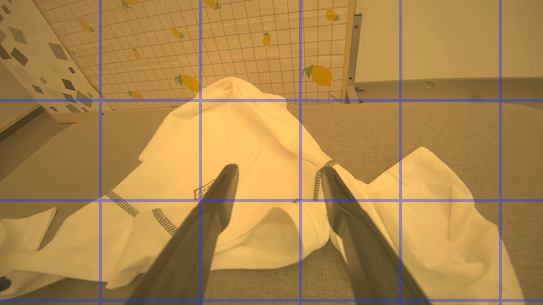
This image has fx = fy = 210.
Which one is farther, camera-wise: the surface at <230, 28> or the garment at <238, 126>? surface at <230, 28>
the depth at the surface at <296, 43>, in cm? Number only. 77.8
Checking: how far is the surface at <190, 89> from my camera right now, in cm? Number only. 99.6
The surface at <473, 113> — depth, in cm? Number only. 34.0
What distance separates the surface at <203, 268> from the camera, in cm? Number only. 6.6
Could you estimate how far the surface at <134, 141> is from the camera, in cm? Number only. 39.3
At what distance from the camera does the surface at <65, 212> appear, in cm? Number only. 28.8
